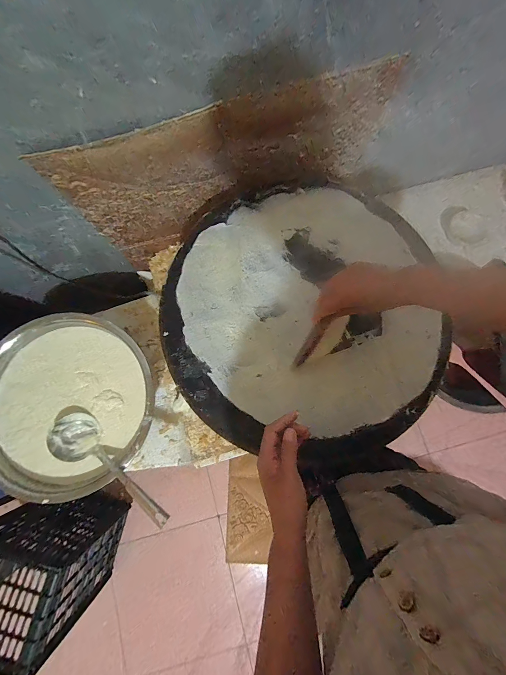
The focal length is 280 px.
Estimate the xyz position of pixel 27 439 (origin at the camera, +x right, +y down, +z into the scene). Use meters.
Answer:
(-0.533, 0.242, 0.669)

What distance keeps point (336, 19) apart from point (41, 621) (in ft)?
4.876

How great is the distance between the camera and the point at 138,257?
2.892ft

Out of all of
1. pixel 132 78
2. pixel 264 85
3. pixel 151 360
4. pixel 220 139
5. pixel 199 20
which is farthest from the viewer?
pixel 151 360

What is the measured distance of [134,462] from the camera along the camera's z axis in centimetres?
76.9

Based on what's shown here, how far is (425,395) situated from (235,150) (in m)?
0.606

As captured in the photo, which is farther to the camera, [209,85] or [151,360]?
[151,360]

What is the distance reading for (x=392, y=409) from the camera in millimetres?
503

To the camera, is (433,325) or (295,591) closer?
(295,591)

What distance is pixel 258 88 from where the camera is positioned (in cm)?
47.2

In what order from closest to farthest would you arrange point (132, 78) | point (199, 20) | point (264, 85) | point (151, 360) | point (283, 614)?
point (283, 614)
point (199, 20)
point (132, 78)
point (264, 85)
point (151, 360)

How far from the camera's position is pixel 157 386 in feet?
2.635

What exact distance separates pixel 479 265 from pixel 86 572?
5.369 ft

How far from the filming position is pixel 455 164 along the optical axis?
2.668 ft

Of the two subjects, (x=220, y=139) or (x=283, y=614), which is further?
(x=220, y=139)

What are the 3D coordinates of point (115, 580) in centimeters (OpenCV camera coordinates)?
(-57.8, 101.7, 118.5)

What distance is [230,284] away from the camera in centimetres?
53.8

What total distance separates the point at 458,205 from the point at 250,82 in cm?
79.9

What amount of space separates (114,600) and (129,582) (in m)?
0.073

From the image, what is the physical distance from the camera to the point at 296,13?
0.386 m

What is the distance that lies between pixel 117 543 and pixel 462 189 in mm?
1875

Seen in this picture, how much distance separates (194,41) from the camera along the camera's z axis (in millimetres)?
385

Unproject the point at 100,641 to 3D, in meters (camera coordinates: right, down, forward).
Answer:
(-0.585, 1.167, 1.085)
